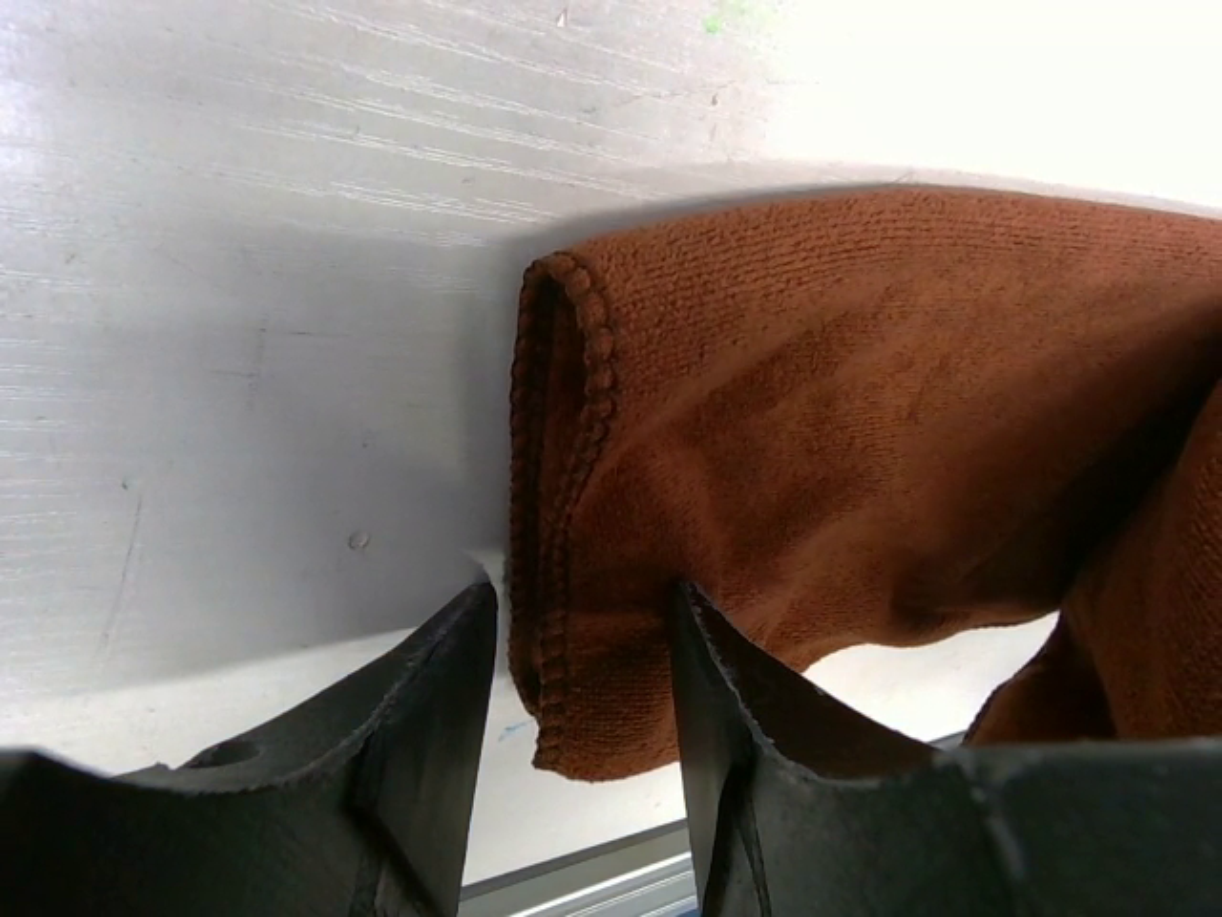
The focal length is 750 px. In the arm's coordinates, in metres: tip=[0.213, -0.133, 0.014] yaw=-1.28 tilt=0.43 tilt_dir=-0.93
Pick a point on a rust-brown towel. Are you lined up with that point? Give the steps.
Rust-brown towel: pixel (902, 419)
Going straight down, the gripper lands at: (582, 587)
Offset right in the picture ~ 0.075 m
Offset up in the picture ~ 0.019 m
Picture right, in the arm's axes = (cos(yaw), sin(yaw)) = (cos(-1.28), sin(-1.28)) = (0.287, -0.958)
Picture up, in the arm's axes = (-sin(yaw), cos(yaw)) = (0.958, 0.287)
Move = offset right * picture right + offset up * picture up = 0.075 * (0.287, -0.958) + 0.019 * (0.958, 0.287) = (0.040, -0.066) m
Target = tip + move = (0.213, -0.133) + (0.040, -0.066) = (0.253, -0.199) m
Distance to move = sqrt(0.040**2 + (-0.066)**2) = 0.077 m
Lined up (within 0.02 m)? 0.077 >= 0.02, so no
